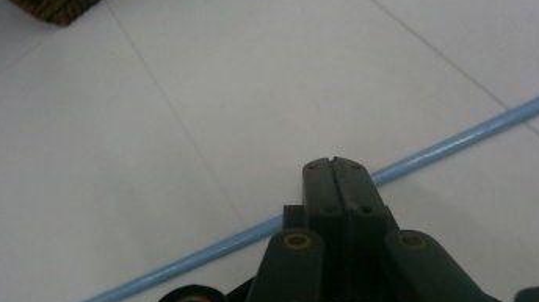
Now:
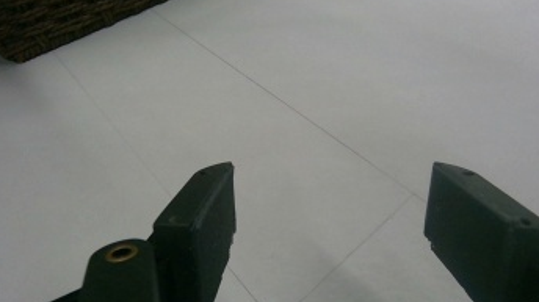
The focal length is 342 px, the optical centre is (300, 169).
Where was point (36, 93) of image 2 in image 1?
[93, 90]
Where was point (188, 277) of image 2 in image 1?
on the gripper
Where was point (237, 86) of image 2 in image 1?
[444, 100]
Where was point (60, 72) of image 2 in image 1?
[120, 47]
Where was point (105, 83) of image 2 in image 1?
[191, 76]
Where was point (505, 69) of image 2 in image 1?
out of view
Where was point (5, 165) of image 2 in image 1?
[69, 242]
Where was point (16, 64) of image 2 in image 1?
[60, 29]
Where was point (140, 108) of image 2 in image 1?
[257, 142]
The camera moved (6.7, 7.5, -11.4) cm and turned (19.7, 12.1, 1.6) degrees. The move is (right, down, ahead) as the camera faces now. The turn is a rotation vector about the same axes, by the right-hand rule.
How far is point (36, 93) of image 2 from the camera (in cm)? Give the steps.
Match in image 1: (93, 90)
Lens distortion: small
Corrected for the turn = (93, 90) rotated by (-19.7, -12.1, -1.6) degrees = (-18, 214)
Parallax in y = 214 - 93 = 121 px
Pixels from centre = 214 - 169 = 45 px
Depth = (focal length · move down - pixels from centre · move ahead) / parallax = (342 · 7.5 - 45 · (-11.4)) / 121 = (2565 - (-513)) / 121 = 3078 / 121 = 25.4 cm
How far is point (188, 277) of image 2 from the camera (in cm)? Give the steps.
Match in image 1: it moves with the camera, so can't triangulate
Depth ≈ 6.9 cm
